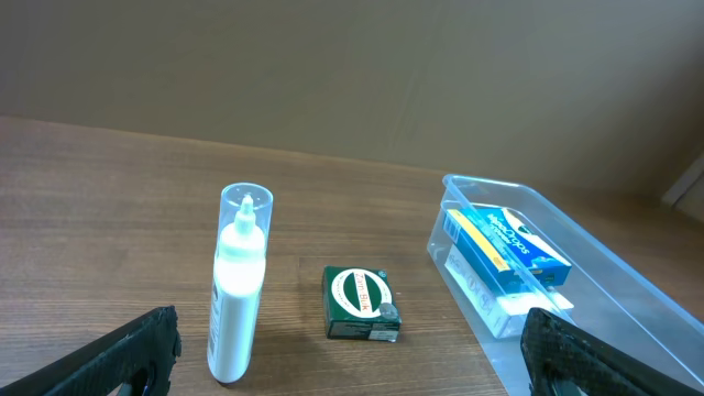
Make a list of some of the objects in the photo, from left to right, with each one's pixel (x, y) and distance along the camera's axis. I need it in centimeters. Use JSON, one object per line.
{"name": "white plastic bottle", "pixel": [245, 208], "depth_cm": 20.0}
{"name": "green soap box", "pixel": [359, 304], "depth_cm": 30.9}
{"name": "white cardboard box", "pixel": [504, 316], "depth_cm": 30.7}
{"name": "blue medicine box", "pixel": [542, 261], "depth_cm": 33.8}
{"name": "clear plastic bin", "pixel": [614, 304], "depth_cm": 32.9}

